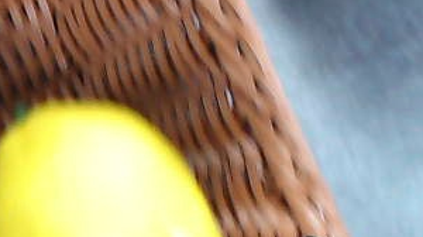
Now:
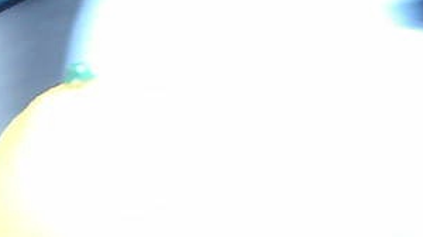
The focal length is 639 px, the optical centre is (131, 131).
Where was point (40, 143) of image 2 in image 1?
moved
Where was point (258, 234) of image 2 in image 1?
moved
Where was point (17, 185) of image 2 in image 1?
moved
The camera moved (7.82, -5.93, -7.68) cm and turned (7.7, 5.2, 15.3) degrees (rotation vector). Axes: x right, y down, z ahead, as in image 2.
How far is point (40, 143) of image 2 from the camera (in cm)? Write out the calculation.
In image 1: it moved, so can't triangulate
Depth ≈ 10.0 cm
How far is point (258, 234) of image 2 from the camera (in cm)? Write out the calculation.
In image 1: it moved, so can't triangulate
Depth ≈ 10.6 cm
